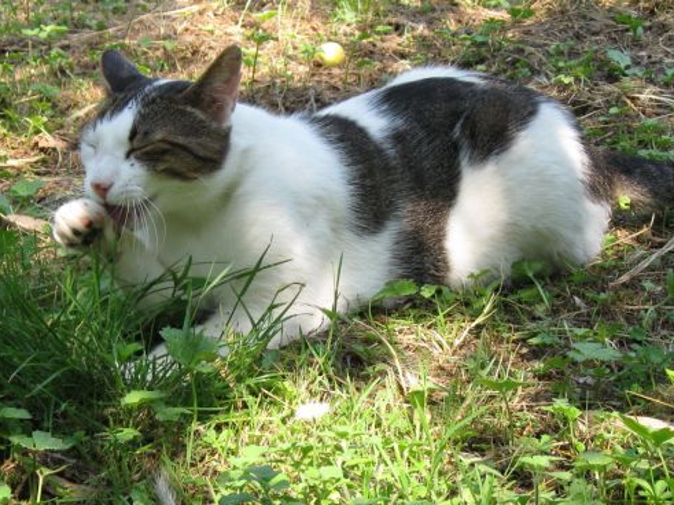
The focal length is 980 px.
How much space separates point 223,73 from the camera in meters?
2.88

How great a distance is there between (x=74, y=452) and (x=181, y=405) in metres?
0.29

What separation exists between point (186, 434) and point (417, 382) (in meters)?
0.67

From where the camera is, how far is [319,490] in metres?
2.23

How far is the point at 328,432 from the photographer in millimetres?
2423

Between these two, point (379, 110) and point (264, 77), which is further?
point (264, 77)

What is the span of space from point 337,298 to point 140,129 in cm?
78

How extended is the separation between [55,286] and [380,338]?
97 centimetres

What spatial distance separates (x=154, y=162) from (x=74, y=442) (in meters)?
0.89

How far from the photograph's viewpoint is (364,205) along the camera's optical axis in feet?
10.7

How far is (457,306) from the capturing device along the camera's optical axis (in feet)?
10.5

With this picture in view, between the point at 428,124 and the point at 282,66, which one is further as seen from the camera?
the point at 282,66

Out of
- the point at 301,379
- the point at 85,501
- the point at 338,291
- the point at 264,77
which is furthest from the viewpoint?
the point at 264,77

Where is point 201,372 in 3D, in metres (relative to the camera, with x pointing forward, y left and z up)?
(2.49, 0.35, -0.31)

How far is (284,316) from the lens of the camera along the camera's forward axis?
298 cm

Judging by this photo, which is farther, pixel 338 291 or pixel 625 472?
pixel 338 291

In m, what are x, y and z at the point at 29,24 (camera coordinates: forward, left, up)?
(5.58, 1.78, 1.32)

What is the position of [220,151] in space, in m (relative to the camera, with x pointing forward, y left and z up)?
(2.93, 0.35, 0.30)

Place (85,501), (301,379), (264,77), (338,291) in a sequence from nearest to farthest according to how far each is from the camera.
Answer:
(85,501) → (301,379) → (338,291) → (264,77)

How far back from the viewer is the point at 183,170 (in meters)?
2.87

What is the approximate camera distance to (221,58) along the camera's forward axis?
2825mm

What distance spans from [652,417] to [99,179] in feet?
5.38

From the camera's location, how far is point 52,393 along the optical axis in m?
2.39
